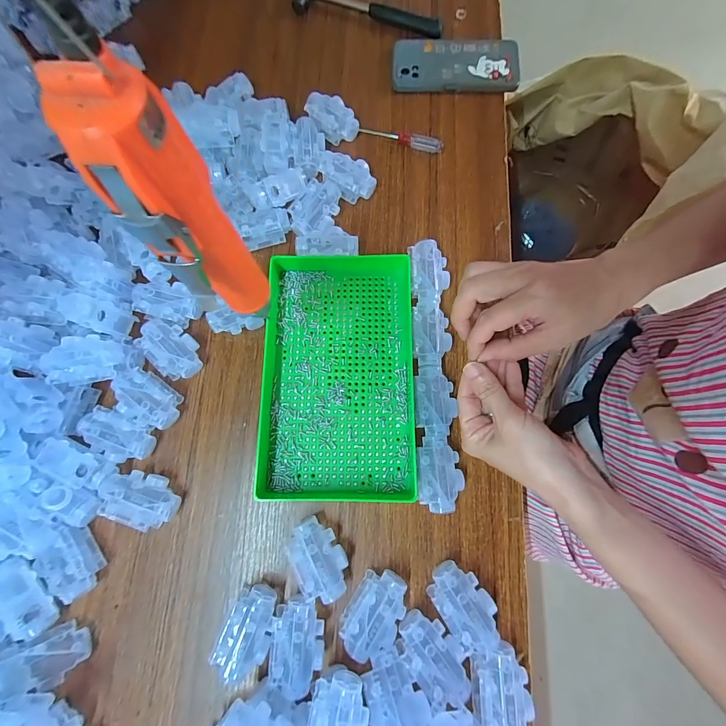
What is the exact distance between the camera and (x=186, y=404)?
0.361 metres

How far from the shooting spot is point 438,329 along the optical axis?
1.160ft

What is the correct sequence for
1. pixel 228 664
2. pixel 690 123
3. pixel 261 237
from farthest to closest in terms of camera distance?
pixel 690 123, pixel 261 237, pixel 228 664

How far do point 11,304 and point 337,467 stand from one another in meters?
0.357

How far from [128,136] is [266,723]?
388mm

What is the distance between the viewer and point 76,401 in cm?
34.3

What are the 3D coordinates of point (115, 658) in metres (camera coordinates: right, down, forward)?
(-0.226, 0.270, 0.309)

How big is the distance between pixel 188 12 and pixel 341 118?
31.2 centimetres

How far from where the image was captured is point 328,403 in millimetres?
347

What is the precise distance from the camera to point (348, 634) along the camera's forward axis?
28.6 cm

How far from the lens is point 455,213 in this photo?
0.405 metres

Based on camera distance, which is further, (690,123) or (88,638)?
(690,123)

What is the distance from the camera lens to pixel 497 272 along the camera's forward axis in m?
0.265

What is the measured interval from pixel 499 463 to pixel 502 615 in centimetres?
15.9

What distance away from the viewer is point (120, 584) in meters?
0.322

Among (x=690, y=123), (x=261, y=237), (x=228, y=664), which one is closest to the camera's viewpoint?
(x=228, y=664)

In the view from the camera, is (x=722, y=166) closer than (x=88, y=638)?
No

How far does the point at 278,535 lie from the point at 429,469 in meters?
0.163

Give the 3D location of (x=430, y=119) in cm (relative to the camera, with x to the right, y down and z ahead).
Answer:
(8.6, -31.3, 43.4)

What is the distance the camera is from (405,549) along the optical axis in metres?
0.329

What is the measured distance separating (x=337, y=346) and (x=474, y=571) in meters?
0.257

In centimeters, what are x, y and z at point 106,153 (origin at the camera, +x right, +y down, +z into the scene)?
(-8.6, -7.0, 11.3)

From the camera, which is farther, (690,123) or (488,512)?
(690,123)
